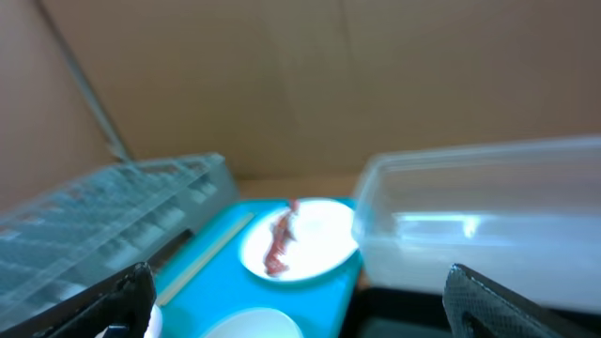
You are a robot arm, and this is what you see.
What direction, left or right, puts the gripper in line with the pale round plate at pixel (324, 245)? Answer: right
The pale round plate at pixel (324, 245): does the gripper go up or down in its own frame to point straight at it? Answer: down
